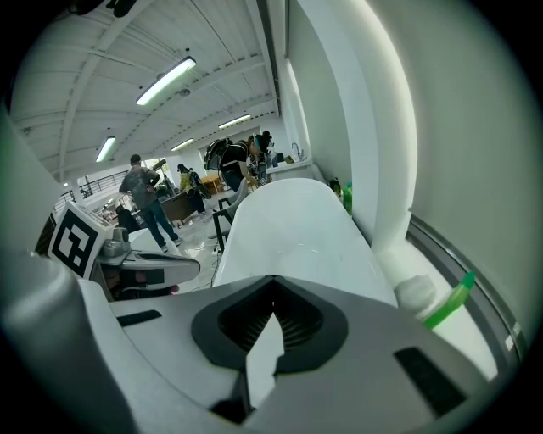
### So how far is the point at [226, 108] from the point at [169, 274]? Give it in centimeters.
436.7 centimeters.

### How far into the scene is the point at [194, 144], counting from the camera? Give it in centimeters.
413.4 centimeters.

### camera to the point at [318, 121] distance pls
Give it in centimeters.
114.0 centimeters.

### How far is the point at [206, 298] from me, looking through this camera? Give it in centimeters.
6.4 centimeters.

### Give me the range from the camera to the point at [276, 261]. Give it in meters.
1.009 meters.

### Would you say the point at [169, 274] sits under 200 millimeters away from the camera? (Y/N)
Y.

